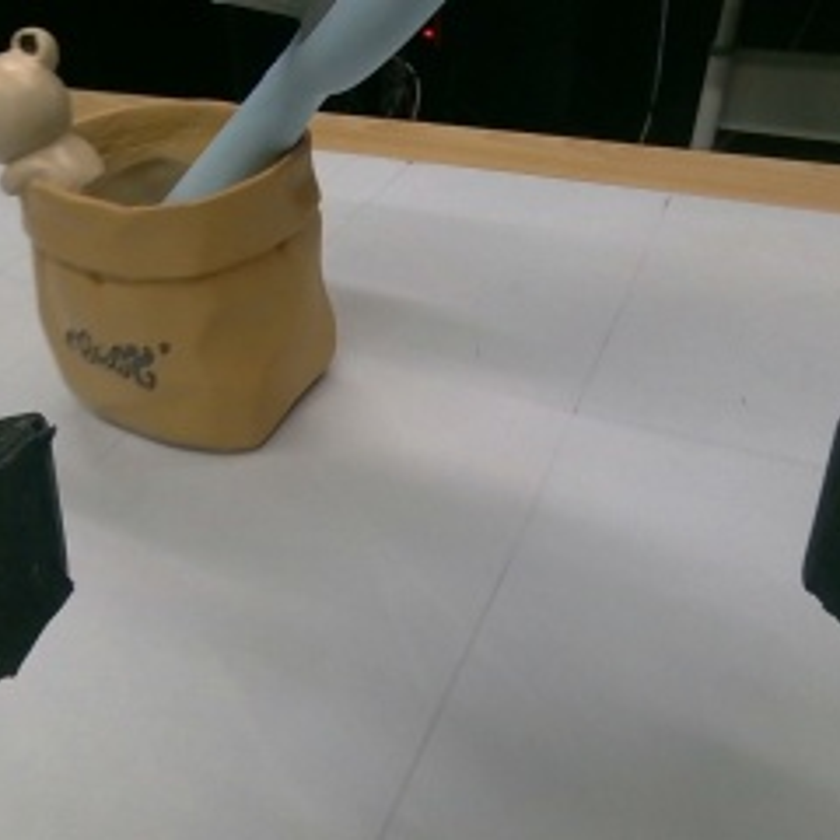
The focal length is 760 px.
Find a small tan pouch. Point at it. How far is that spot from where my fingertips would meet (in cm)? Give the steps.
Where the fingertips would meet: pixel (429, 464), depth ≈ 11.2 cm
Small tan pouch: pixel (187, 320), depth ≈ 18.7 cm
Ahead = object depth − fingertip depth = 18.7 − 11.2 = 7.5 cm
Right of the fingertips ≈ -5.4 cm
Down from the fingertips ≈ -3.1 cm
Distance = √(ahead² + right² + down²) = √(7.5² + (-5.4)² + (-3.1)²) = 9.7 cm
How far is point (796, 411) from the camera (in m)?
0.214
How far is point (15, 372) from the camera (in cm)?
25.7
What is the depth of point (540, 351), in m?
0.244
